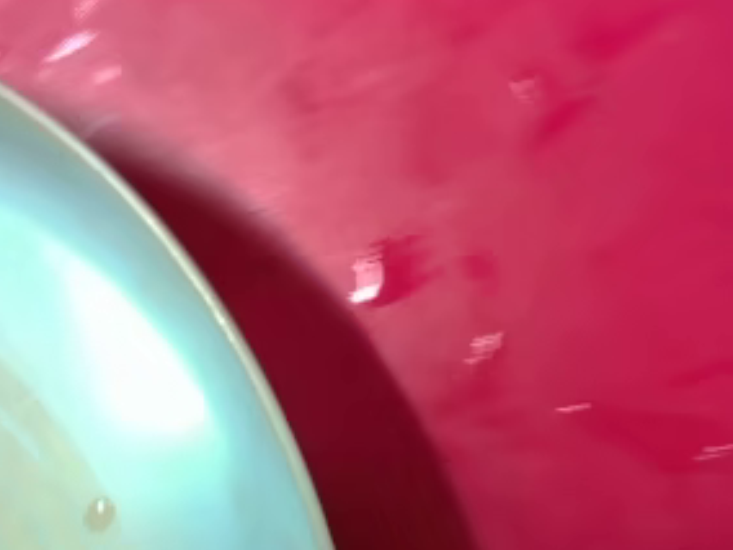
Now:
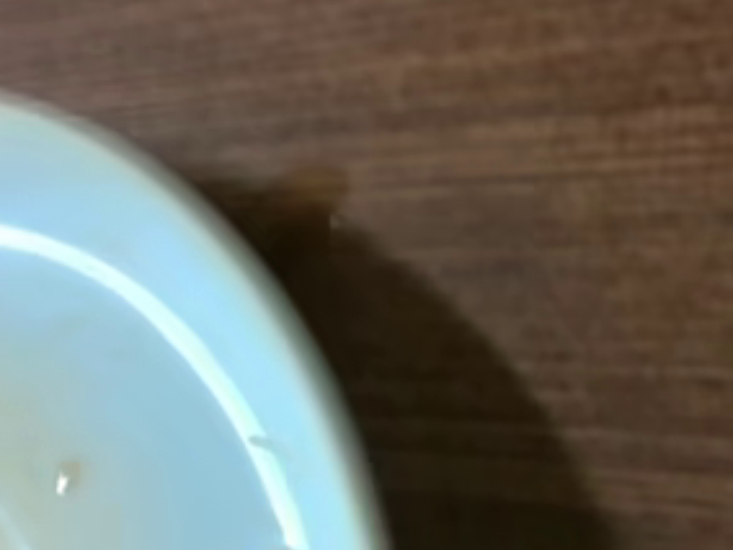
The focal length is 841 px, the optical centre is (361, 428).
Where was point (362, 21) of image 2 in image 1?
out of view
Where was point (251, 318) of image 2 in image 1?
out of view
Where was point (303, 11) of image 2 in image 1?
out of view
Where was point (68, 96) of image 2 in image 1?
out of view
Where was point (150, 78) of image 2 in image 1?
out of view
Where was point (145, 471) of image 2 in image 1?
out of view
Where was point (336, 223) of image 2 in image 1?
out of view
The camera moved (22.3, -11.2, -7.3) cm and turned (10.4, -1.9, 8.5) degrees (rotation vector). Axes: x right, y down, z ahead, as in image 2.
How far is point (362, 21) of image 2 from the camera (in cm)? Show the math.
Same point in image 1: out of view, so can't triangulate
Depth ~ 12.4 cm
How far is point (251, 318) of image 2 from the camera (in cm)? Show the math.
Same point in image 1: out of view, so can't triangulate
Depth ~ 12.0 cm
